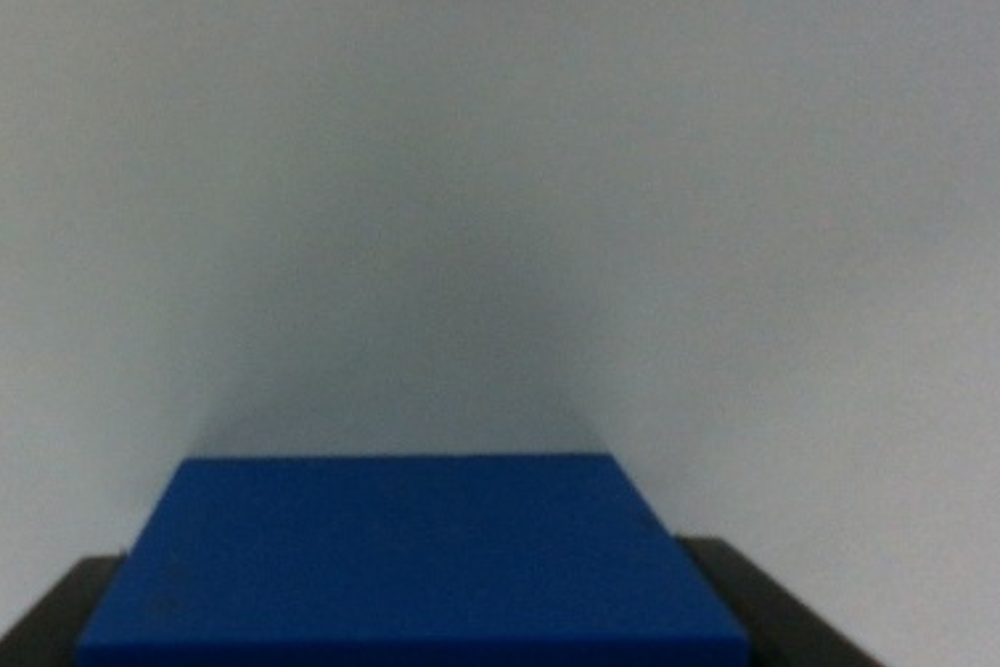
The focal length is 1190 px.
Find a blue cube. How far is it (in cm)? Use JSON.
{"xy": [411, 655], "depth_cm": 9.6}
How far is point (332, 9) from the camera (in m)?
0.13
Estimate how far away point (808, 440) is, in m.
0.14
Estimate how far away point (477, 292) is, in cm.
13.5
